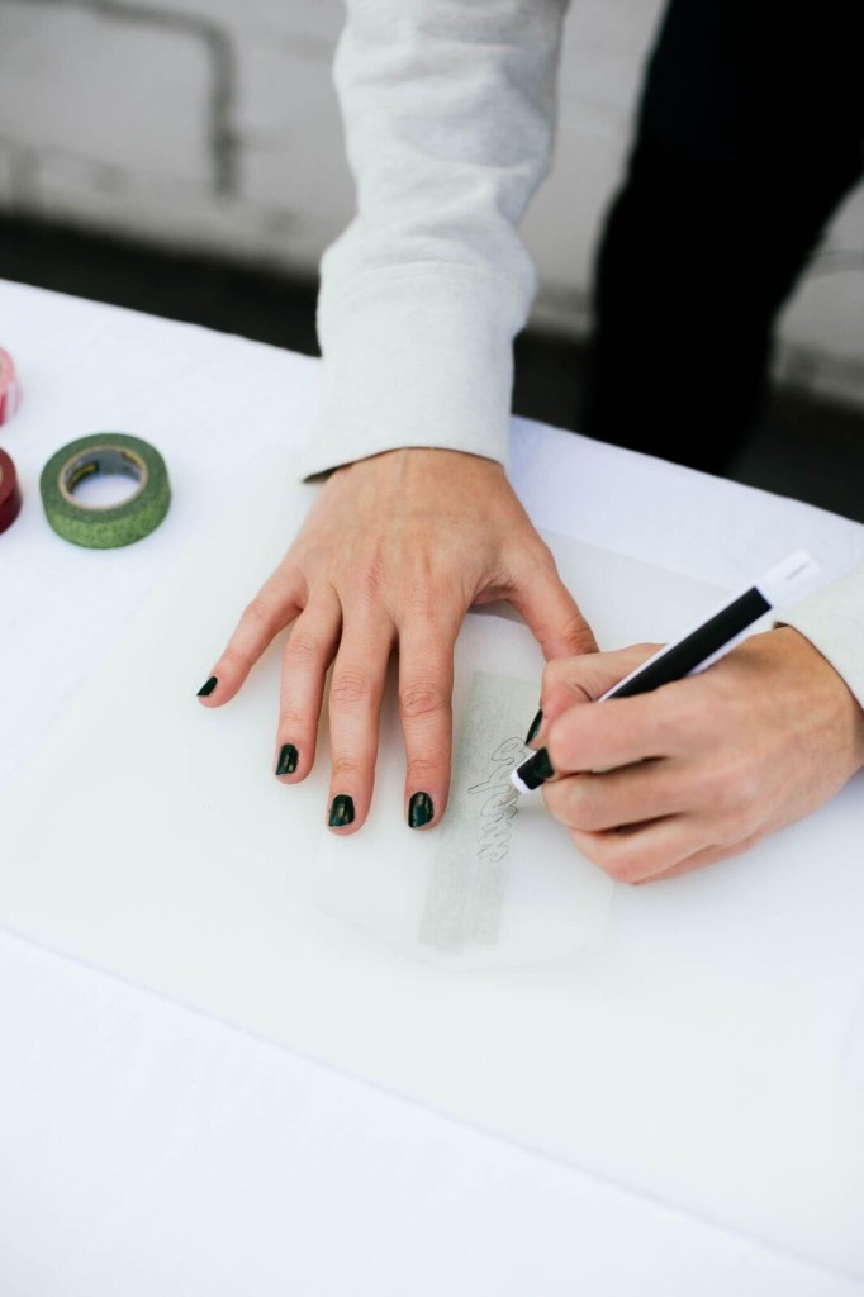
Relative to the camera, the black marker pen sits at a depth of 470mm.
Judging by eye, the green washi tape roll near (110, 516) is 585mm from the camera.
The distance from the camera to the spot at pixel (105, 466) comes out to 613mm.
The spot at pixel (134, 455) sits 601mm from the camera.
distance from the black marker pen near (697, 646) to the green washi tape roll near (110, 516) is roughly 249mm
